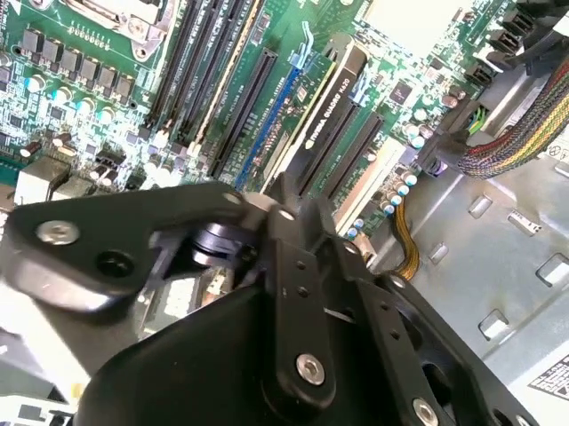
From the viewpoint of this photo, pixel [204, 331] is 2.7 in away.
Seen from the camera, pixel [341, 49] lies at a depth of 6.4 in.
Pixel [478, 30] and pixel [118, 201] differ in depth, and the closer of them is pixel [118, 201].
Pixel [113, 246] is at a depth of 2.8 in.
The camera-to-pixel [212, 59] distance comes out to 8.3 in.
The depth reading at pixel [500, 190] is 7.9 in.
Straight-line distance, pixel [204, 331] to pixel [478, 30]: 9.5 in.
